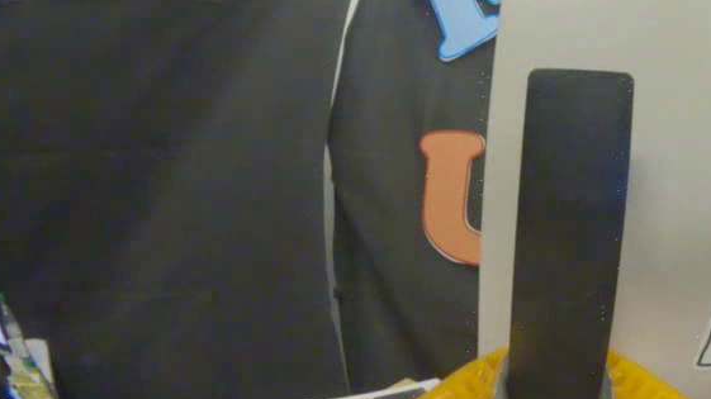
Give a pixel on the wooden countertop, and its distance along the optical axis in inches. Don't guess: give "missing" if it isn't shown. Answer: missing
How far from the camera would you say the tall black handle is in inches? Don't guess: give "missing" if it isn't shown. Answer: Approx. 4 in
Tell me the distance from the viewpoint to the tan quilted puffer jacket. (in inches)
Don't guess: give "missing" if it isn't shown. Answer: missing
